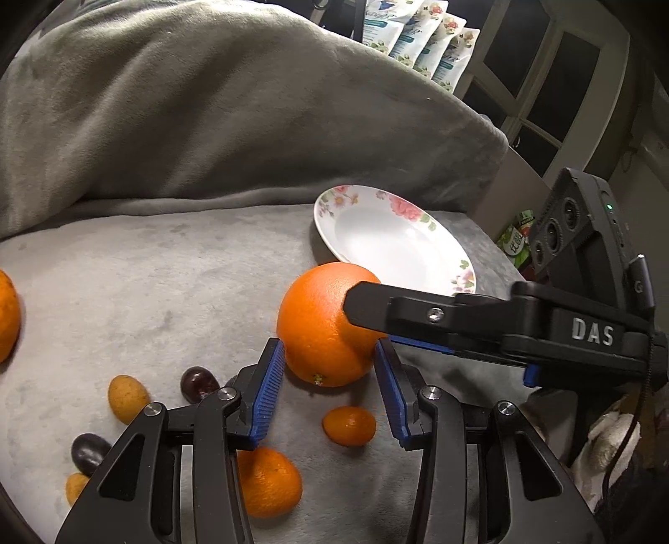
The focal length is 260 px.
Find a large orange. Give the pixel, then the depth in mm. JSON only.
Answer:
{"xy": [324, 324], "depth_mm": 115}

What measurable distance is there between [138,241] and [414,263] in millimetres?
268

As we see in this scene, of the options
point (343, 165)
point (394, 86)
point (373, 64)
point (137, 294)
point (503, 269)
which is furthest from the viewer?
point (503, 269)

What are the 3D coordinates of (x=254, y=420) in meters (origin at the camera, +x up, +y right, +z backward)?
(-0.043, -0.023, -0.067)

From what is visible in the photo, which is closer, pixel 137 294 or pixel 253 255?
pixel 137 294

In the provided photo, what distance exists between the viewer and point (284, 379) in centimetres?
14.4

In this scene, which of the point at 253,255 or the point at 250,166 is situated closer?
the point at 253,255

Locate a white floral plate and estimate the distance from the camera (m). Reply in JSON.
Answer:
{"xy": [422, 218], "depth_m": 0.302}

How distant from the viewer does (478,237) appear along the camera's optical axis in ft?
1.305

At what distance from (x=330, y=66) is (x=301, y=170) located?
0.119 m

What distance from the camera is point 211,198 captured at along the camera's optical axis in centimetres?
23.7

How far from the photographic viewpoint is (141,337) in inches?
4.92

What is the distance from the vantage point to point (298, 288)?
0.128 meters

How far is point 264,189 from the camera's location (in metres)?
0.260

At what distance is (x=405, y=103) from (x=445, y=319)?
0.896 feet

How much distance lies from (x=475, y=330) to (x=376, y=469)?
0.353 feet

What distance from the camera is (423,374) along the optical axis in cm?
17.4

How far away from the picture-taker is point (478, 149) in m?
0.342

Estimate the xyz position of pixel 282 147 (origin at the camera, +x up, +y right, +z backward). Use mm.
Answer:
(127, -46, -225)

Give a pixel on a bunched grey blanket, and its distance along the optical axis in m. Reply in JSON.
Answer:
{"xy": [208, 104], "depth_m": 0.166}
